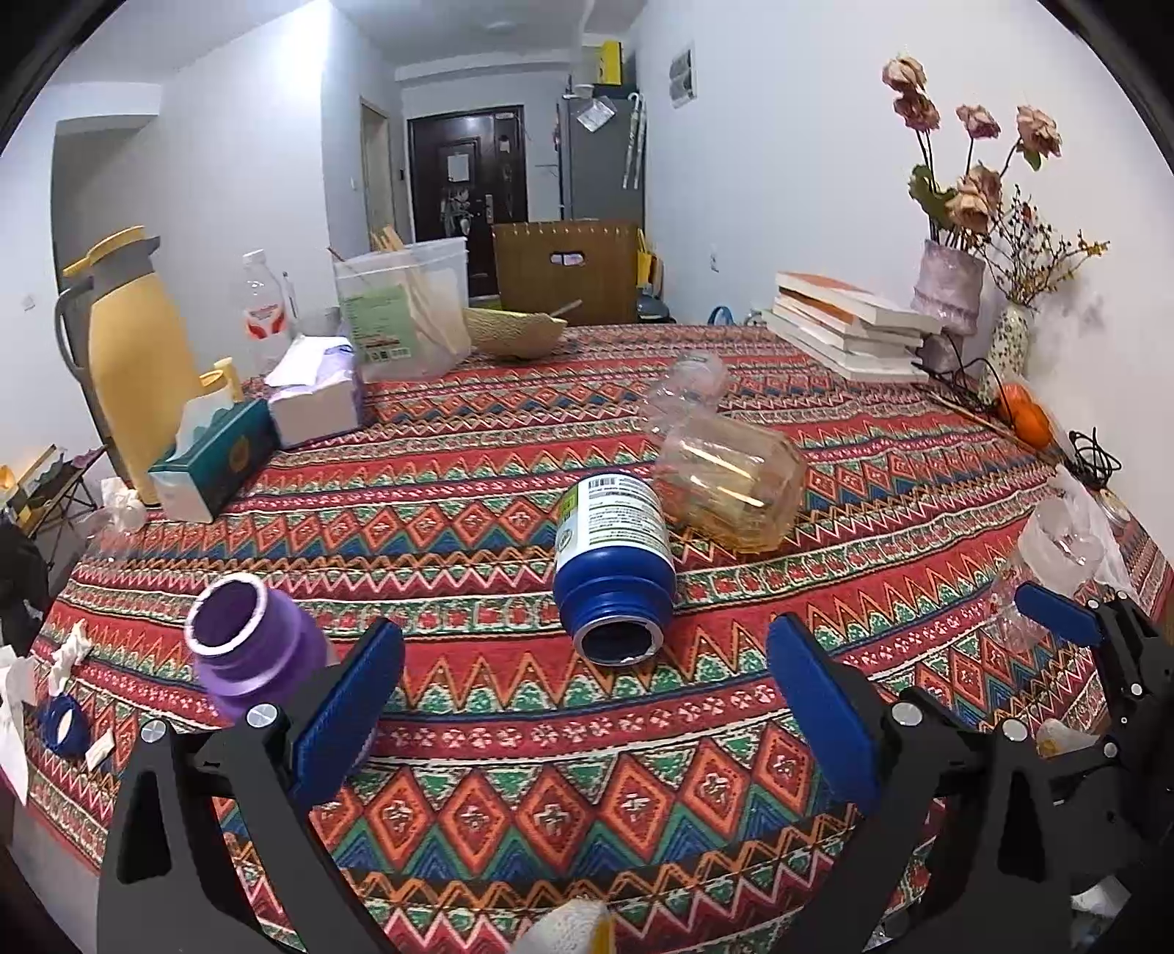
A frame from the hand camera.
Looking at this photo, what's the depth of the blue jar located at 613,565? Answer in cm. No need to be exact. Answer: It's 20 centimeters away.
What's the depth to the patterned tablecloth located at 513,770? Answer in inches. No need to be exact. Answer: It's roughly 7 inches from the lens.
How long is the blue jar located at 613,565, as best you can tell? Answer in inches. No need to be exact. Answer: Around 4 inches, longest side.
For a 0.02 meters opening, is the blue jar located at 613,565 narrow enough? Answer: no
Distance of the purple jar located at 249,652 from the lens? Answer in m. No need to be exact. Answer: Estimated at 0.12 meters.
